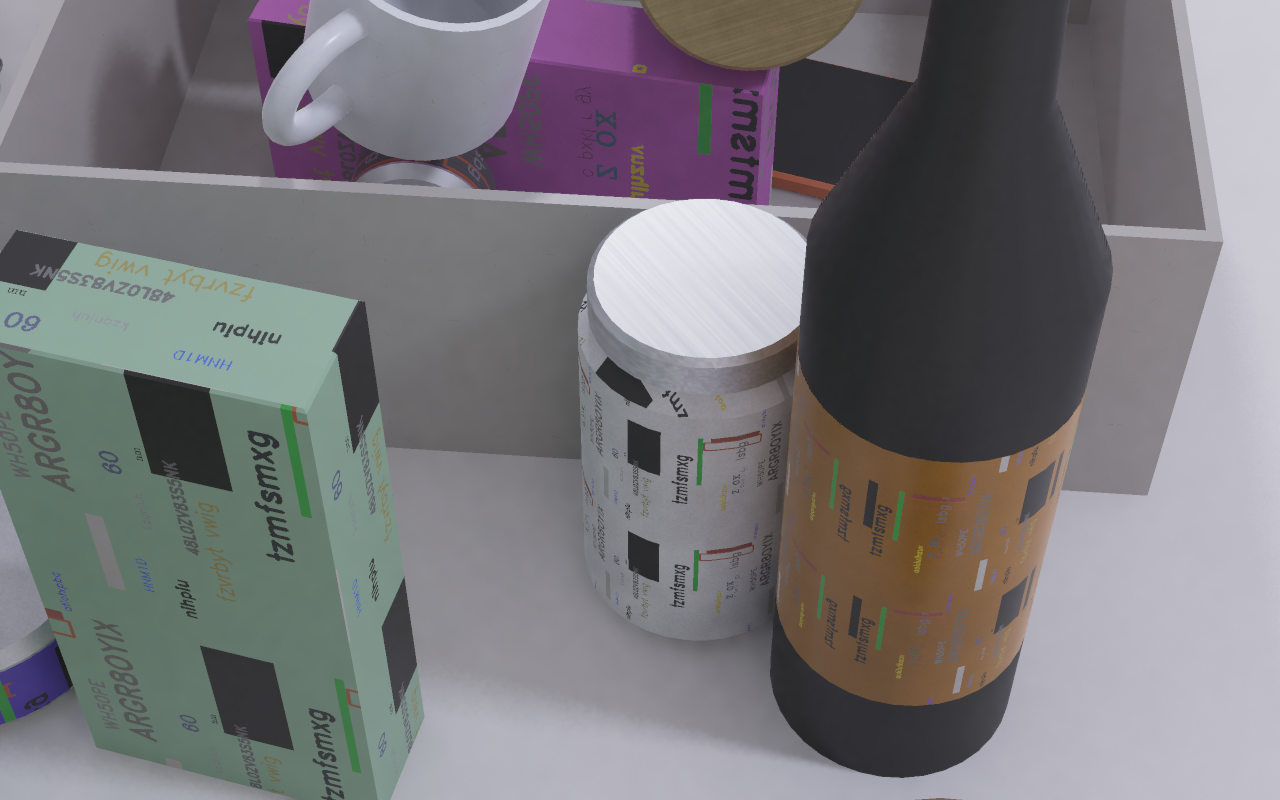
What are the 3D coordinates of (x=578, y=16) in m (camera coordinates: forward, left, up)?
(0.717, 0.022, 0.136)

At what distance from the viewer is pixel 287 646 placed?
0.547 metres

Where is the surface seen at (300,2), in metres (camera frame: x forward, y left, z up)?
(0.722, 0.121, 0.142)

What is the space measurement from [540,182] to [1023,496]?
0.914 feet

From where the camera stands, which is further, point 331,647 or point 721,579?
point 721,579

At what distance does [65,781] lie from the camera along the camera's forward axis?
0.616 m

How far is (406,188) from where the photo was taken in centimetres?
61.7

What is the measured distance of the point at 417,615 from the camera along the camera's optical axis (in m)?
0.657

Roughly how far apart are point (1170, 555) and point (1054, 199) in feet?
0.797

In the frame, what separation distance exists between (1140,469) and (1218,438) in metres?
0.045

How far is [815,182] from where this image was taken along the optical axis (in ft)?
2.561

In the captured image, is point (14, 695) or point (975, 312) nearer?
point (975, 312)

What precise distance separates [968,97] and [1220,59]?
0.441 meters

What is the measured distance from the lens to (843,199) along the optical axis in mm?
490

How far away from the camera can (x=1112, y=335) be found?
635 millimetres

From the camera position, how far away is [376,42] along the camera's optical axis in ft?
2.043

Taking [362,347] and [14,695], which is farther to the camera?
[14,695]
